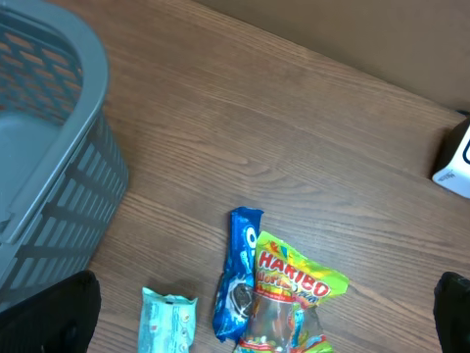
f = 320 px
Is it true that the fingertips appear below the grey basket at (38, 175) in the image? Yes.
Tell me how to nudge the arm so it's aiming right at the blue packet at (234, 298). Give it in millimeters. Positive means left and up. 40, -272
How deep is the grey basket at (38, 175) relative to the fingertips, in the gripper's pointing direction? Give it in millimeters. 126
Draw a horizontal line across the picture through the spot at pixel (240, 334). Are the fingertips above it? Yes.
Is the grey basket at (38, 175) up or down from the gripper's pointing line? down
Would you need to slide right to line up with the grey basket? No.
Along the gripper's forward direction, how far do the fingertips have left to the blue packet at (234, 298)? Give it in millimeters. 251
